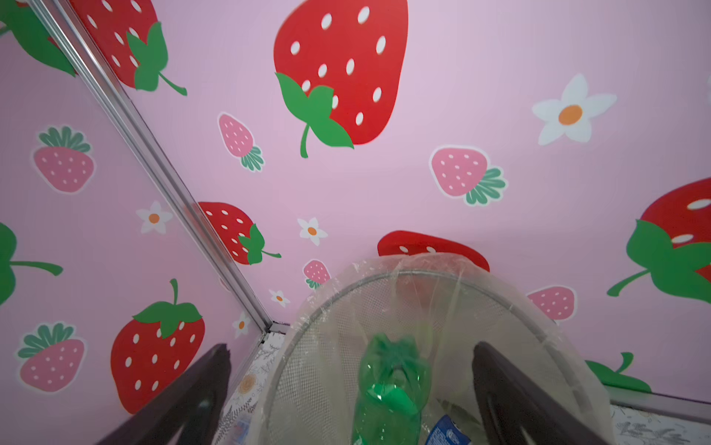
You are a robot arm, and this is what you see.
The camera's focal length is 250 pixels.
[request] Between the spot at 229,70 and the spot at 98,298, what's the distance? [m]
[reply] 0.417
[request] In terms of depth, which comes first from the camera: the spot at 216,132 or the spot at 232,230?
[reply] spot at 216,132
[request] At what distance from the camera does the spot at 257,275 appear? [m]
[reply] 0.627
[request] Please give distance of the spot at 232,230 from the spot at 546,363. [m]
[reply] 0.565
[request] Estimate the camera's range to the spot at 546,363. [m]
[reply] 0.204
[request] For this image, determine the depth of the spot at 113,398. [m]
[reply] 0.433
